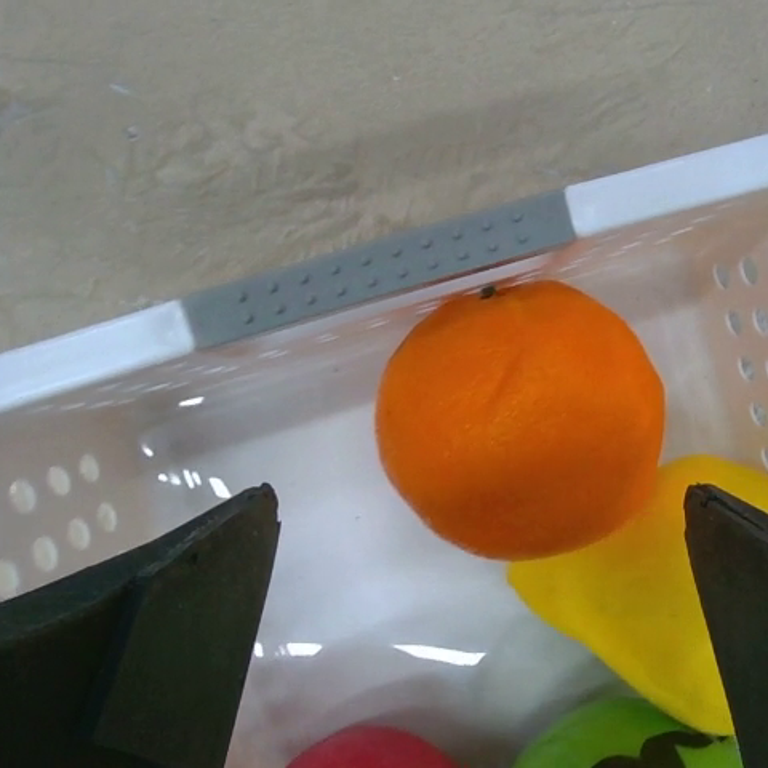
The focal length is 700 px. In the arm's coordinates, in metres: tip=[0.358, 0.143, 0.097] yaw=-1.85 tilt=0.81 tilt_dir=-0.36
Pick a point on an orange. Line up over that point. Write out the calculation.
Orange: pixel (520, 392)
Going straight down, the gripper lands at: (475, 505)
Error right in the image ≈ 0.010 m
Error up in the image ≈ 0.027 m
Image right, in the arm's axes = (cos(yaw), sin(yaw)) = (cos(-1.85), sin(-1.85)) = (-0.276, -0.961)
Image up, in the arm's axes = (-sin(yaw), cos(yaw)) = (0.961, -0.276)
Move = error right × image right + error up × image up = 0.010 × (-0.276, -0.961) + 0.027 × (0.961, -0.276) = (0.023, -0.017) m
Target = tip + move = (0.358, 0.143) + (0.023, -0.017) = (0.381, 0.126) m
Distance to move = √(0.023² + (-0.017)²) = 0.029 m
Lined up before moving (within 0.02 m)? 0.029 ≥ 0.02, so no
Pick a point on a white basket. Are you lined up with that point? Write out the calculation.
White basket: pixel (69, 444)
Going straight down, the gripper lands at: (475, 505)
Error right in the image ≈ -0.106 m
Error up in the image ≈ 0.012 m
Image right, in the arm's axes = (cos(yaw), sin(yaw)) = (cos(-1.85), sin(-1.85)) = (-0.276, -0.961)
Image up, in the arm's axes = (-sin(yaw), cos(yaw)) = (0.961, -0.276)
Move = error right × image right + error up × image up = -0.106 × (-0.276, -0.961) + 0.012 × (0.961, -0.276) = (0.041, 0.099) m
Target = tip + move = (0.358, 0.143) + (0.041, 0.099) = (0.399, 0.242) m
Distance to move = √(0.041² + 0.099²) = 0.107 m
Lined up (within 0.02 m)? 0.107 ≥ 0.02, so no
